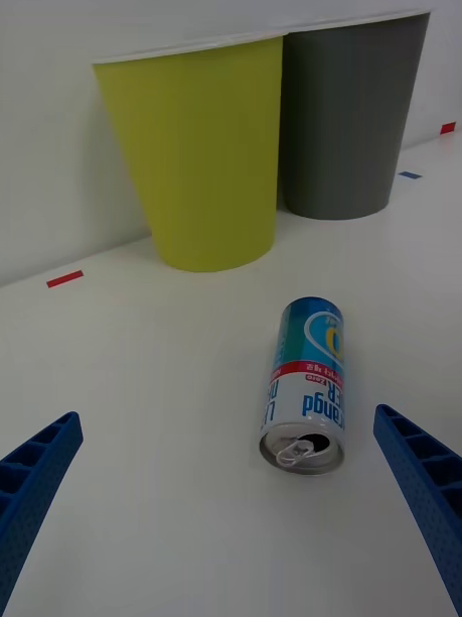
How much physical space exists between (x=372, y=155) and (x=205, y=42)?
0.820 ft

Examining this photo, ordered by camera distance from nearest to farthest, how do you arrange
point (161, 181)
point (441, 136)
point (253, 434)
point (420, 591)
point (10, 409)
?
point (420, 591) < point (253, 434) < point (10, 409) < point (161, 181) < point (441, 136)

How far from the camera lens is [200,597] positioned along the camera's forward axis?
0.204m

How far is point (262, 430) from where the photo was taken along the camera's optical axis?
0.246 m

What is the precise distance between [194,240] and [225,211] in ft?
0.165

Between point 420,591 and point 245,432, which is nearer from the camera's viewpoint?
point 420,591

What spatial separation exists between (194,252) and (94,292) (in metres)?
0.131

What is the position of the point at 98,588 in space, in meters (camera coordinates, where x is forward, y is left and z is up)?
(0.213, 0.072, -0.151)

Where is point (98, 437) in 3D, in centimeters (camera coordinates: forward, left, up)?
(29.7, 10.0, -9.7)

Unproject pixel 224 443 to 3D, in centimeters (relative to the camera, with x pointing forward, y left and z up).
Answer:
(27.9, 0.4, -9.5)

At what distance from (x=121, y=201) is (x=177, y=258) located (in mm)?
136

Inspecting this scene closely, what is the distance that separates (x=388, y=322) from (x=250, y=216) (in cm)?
19.0

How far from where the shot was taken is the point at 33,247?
51.5cm

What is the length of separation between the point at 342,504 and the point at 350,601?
49 millimetres

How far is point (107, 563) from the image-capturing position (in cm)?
22.3

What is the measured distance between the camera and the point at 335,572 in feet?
0.674

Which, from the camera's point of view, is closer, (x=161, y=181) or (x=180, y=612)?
(x=180, y=612)

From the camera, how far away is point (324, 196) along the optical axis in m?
0.531

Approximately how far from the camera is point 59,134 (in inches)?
18.45

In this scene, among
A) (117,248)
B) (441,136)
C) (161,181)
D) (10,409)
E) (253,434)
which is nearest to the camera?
(253,434)

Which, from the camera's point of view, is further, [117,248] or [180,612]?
[117,248]

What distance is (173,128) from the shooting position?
36.6 centimetres

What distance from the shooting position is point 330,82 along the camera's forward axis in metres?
0.436
